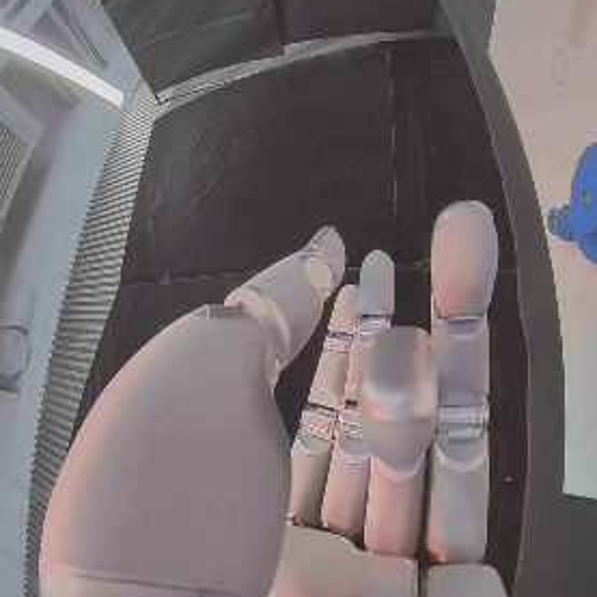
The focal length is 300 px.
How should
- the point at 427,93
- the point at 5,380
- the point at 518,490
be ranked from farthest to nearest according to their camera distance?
the point at 5,380
the point at 427,93
the point at 518,490

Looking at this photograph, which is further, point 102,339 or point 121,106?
point 121,106

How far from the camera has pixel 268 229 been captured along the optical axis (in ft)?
2.998

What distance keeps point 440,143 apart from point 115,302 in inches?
49.81

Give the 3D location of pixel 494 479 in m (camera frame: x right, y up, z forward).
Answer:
(0.459, -0.308, 0.535)

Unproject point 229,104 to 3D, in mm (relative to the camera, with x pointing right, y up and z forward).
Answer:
(-282, 688, 1176)

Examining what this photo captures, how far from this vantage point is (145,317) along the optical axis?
977mm

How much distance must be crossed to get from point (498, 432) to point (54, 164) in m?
2.541

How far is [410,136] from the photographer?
855 mm

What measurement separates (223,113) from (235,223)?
50.3 centimetres

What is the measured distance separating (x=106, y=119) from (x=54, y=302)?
1.023m

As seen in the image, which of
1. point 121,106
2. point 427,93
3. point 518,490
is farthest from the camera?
point 121,106

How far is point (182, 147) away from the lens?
3.924 ft

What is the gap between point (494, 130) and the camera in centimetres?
30.8

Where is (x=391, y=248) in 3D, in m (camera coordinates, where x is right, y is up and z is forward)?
(0.247, 0.109, 0.767)

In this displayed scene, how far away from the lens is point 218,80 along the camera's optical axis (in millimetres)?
1269

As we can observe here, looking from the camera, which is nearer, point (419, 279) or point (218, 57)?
point (419, 279)

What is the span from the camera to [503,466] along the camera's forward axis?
0.539m

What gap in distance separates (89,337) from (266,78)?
117.2 centimetres

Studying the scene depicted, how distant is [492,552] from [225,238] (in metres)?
1.035

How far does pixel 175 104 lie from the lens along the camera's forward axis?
1.339 metres

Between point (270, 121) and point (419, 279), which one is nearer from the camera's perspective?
point (419, 279)

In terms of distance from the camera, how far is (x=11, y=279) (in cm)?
134.2
